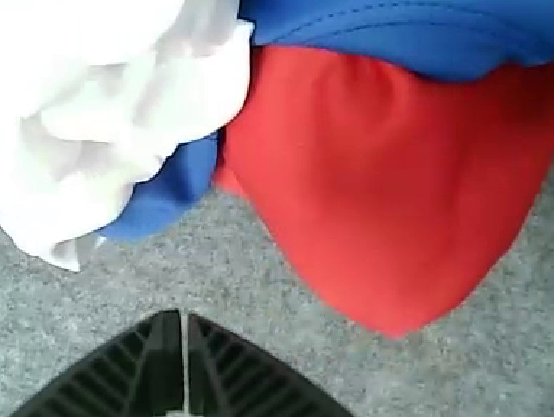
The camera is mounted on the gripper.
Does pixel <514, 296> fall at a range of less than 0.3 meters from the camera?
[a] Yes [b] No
a
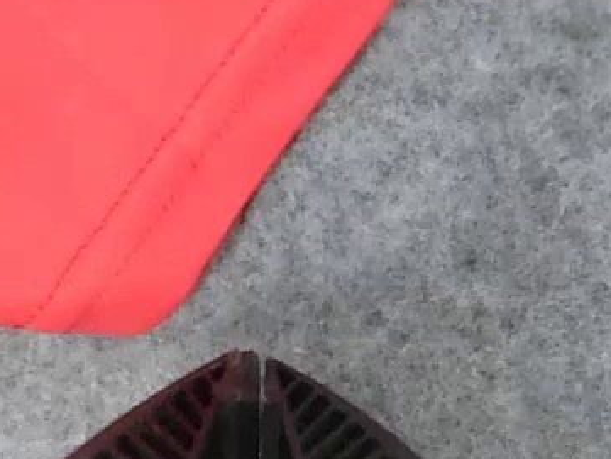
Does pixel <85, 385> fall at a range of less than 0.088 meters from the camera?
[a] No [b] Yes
a
